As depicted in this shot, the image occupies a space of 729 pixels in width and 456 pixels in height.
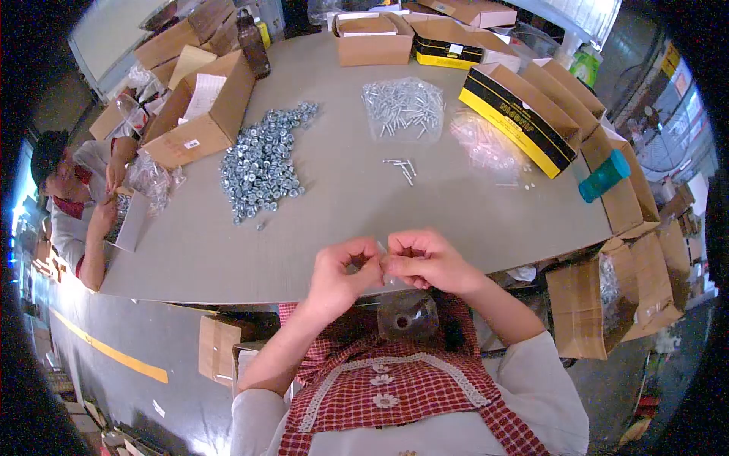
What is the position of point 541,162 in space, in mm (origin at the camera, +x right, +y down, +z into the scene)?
(381, -147, 399)

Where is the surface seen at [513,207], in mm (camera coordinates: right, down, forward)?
(286, -42, 399)

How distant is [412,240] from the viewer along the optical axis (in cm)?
28.4

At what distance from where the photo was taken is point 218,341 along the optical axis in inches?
30.36

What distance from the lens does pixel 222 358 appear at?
746 mm

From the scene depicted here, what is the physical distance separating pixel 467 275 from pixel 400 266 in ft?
0.311

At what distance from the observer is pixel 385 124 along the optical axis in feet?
1.527

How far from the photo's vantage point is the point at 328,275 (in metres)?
0.266

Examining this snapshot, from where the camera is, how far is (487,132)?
0.435 meters

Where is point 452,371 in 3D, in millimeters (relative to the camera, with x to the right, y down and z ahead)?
(103, 178, 238)

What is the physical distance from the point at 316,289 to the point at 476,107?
1.674 feet

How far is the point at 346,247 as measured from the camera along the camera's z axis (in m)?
0.285

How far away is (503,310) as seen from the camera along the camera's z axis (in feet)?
0.996

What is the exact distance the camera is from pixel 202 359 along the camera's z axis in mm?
727
